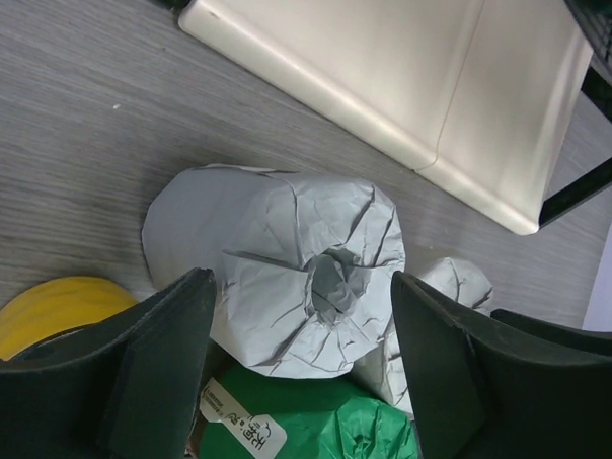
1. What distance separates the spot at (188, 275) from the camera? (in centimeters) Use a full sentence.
The spot at (188, 275) has a depth from the camera of 13.5 centimeters.
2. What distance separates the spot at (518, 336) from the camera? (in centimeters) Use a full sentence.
The spot at (518, 336) has a depth from the camera of 8.3 centimeters.
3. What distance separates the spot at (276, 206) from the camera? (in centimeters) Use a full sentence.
The spot at (276, 206) has a depth from the camera of 16.0 centimeters.
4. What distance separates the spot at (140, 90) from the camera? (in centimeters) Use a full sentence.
The spot at (140, 90) has a depth from the camera of 22.3 centimeters.
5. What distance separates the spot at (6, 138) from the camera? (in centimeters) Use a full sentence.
The spot at (6, 138) has a depth from the camera of 19.3 centimeters.
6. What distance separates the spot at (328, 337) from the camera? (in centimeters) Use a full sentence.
The spot at (328, 337) has a depth from the camera of 18.4 centimeters.
